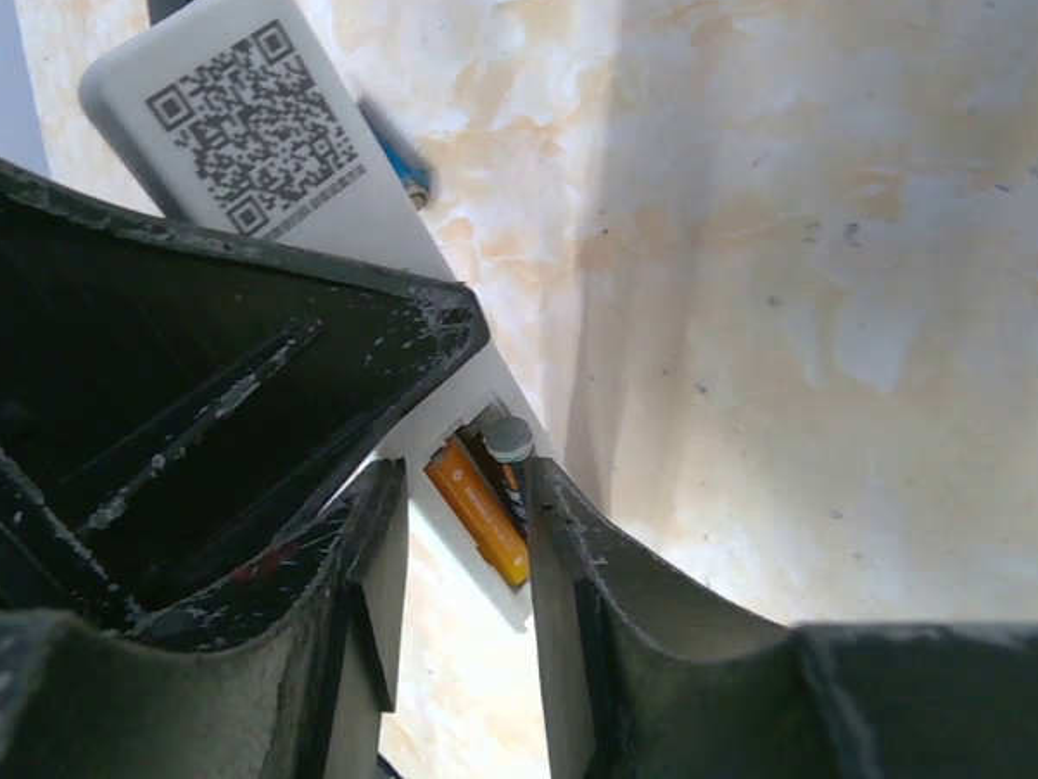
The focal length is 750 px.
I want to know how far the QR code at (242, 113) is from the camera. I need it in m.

~0.116 metres

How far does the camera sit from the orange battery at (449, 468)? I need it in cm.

~15.8 centimetres

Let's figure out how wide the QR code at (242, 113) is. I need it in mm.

~24 millimetres

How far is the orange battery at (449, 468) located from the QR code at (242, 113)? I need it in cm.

~8.0 centimetres

